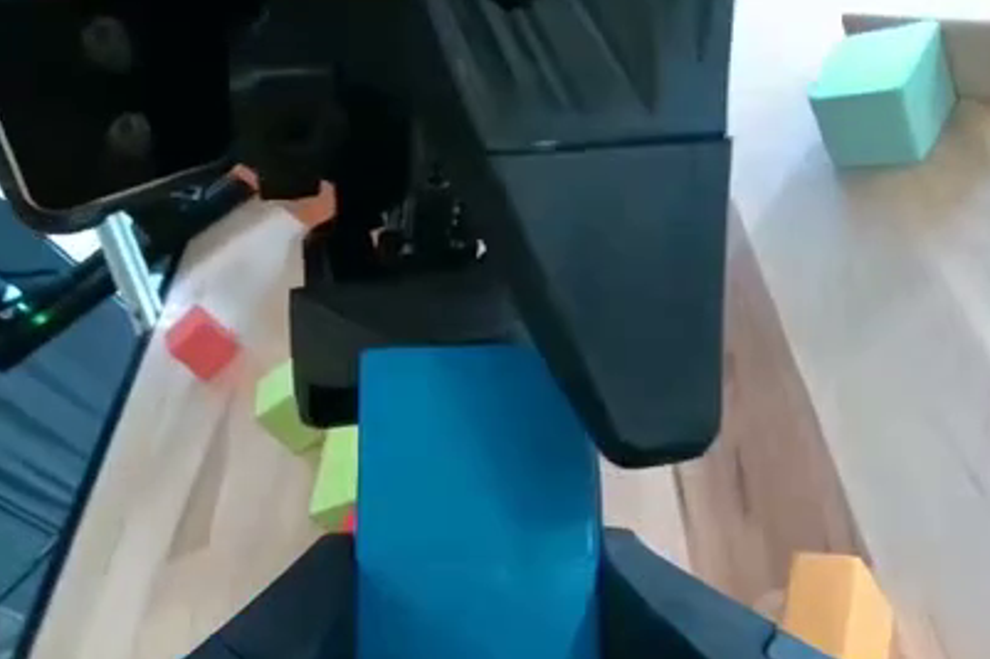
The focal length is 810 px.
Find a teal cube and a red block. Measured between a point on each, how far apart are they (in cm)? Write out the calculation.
Teal cube: at (885, 97), depth ≈ 24.3 cm
Red block: at (203, 344), depth ≈ 48.0 cm
Offset across the image ≈ 27.1 cm
Depth offset = 48.0 − 24.3 = 23.7 cm
Straight-line distance = √(offset across the image² + depth offset²) = √(27.1² + 23.7²) = 36.0 cm
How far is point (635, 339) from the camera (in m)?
0.081
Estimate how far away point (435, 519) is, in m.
0.098
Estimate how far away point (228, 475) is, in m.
0.413
